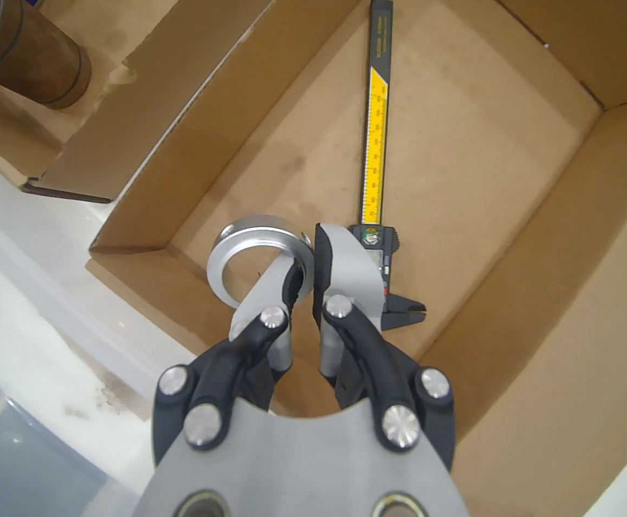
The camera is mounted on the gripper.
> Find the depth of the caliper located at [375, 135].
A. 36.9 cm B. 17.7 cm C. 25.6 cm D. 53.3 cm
B
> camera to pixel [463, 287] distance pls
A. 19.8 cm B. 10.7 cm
A
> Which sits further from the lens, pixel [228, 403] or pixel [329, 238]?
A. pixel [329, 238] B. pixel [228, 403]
A
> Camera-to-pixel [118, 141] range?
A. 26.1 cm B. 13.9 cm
B
